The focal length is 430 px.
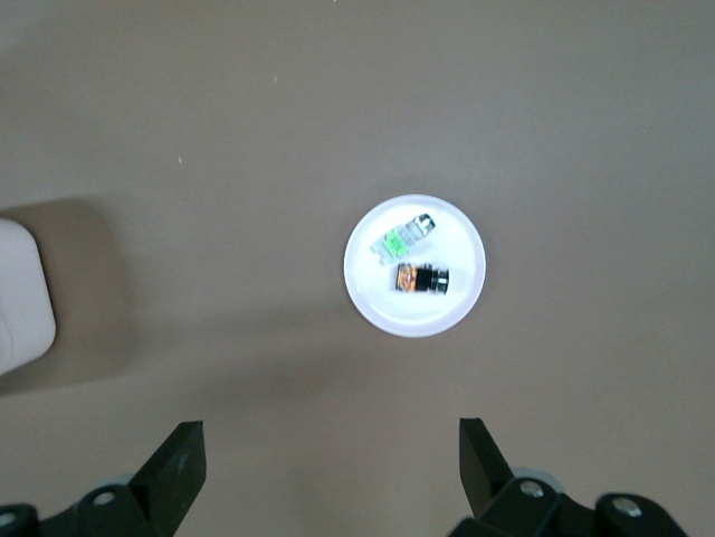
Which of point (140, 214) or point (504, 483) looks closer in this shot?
point (504, 483)

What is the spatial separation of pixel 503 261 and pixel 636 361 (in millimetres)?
229

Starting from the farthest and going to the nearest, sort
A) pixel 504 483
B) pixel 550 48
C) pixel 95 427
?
pixel 95 427, pixel 550 48, pixel 504 483

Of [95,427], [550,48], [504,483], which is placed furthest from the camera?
[95,427]

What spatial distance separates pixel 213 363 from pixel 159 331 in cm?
8.9

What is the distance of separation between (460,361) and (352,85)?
398mm

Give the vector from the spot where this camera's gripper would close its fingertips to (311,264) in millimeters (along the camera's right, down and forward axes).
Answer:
(-56, -68, 425)

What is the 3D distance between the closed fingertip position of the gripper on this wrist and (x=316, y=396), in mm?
458

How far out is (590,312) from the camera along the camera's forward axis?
58.0cm

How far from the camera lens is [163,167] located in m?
0.58

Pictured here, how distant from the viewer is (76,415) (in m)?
0.62

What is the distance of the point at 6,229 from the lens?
550 millimetres

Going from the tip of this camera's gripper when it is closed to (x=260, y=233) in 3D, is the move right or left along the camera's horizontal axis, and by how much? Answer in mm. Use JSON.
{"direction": "left", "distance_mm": 124}

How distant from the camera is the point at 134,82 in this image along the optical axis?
576mm

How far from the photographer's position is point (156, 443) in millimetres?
618

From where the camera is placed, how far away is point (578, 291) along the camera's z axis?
57.8 centimetres

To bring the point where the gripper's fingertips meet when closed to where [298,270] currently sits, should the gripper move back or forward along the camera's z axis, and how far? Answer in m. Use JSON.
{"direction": "forward", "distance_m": 0.426}

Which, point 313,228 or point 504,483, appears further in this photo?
point 313,228

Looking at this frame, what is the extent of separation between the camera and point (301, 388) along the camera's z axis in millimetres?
604

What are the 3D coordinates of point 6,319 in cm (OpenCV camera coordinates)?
(-41.4, 5.7, 50.0)

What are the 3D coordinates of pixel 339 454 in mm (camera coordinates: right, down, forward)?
(-30, 261, 610)

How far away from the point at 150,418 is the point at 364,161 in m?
0.47

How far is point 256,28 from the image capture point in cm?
56.5

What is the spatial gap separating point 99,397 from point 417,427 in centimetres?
45.5

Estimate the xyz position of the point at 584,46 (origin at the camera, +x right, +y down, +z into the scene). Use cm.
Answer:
(28.9, -28.8, 55.1)

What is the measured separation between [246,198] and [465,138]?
0.992ft

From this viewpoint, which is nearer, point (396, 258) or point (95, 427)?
point (396, 258)
